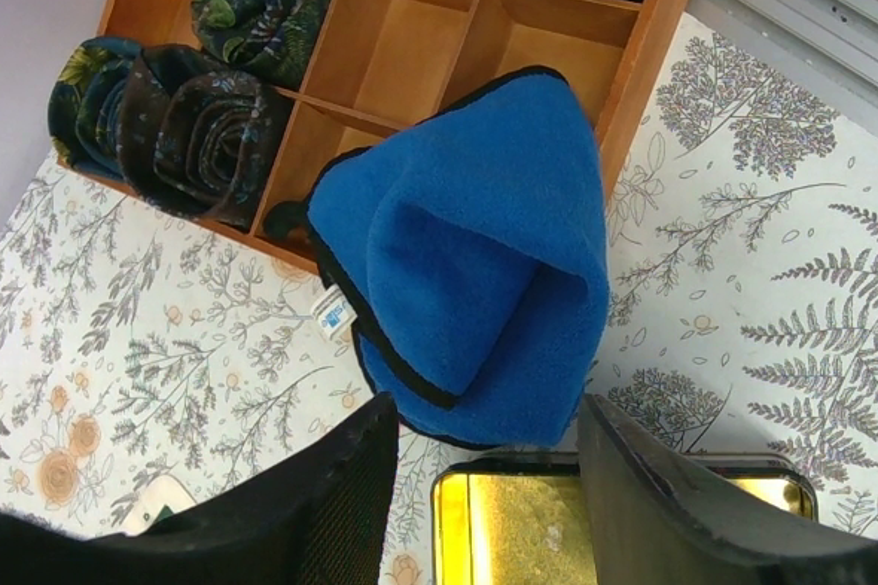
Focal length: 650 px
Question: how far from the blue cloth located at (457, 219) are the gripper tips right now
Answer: 11.5 centimetres

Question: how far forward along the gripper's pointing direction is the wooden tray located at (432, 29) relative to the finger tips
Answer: 29.8 centimetres

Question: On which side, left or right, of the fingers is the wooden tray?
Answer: left

